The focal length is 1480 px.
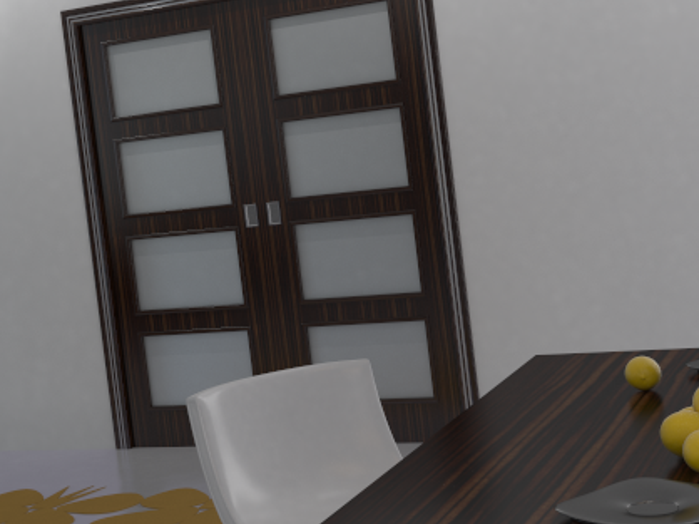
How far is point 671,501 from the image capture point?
2.25m

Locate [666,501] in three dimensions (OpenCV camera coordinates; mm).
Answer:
(457, 347, 2254)

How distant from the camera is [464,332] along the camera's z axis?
20.5ft

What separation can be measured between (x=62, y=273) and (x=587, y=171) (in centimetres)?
249

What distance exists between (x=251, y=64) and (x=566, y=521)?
4.47 m

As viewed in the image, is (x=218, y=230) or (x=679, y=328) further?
(x=218, y=230)

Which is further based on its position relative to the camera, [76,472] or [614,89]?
[76,472]

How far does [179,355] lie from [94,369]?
17.5 inches

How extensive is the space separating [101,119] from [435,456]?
4360 mm

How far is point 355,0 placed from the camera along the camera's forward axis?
6256 mm

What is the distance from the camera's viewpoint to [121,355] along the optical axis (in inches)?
271

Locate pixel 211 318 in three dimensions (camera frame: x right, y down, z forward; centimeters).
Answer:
(-62, 26, 669)

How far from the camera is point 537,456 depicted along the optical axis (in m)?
2.64

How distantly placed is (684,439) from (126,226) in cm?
460

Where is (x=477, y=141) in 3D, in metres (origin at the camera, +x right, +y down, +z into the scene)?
(0.52, -0.49, 6.14)

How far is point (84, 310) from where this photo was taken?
6.89m

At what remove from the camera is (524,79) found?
6.04 metres

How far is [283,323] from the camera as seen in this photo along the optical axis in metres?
6.57

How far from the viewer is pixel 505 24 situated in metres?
6.04

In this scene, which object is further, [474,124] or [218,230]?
[218,230]

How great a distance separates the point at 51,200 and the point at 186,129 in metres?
0.78
